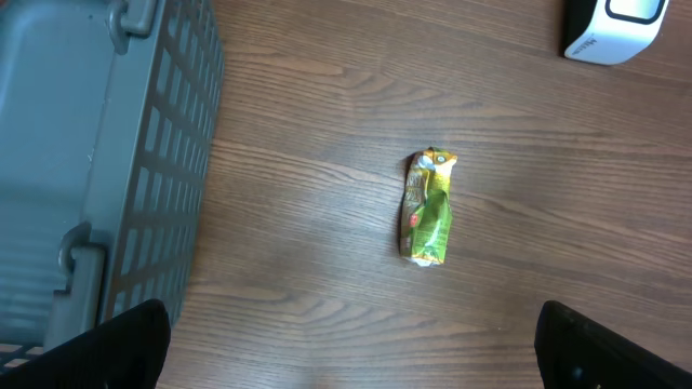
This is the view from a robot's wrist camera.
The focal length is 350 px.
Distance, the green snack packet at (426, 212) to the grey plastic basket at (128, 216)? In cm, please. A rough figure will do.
29
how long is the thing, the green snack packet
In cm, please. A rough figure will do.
14
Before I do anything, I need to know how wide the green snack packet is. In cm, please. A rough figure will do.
6
